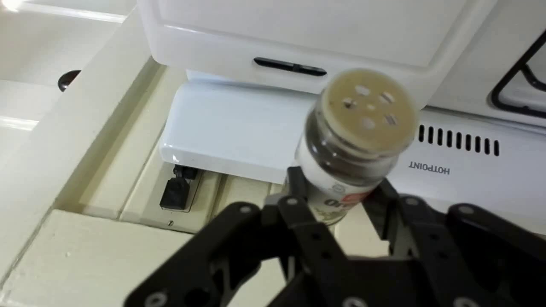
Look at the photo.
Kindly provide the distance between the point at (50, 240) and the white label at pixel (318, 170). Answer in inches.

Roughly 12.0 in.

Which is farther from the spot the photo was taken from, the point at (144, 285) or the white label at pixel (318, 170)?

The more distant is the white label at pixel (318, 170).

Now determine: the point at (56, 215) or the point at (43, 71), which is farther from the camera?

I think the point at (43, 71).

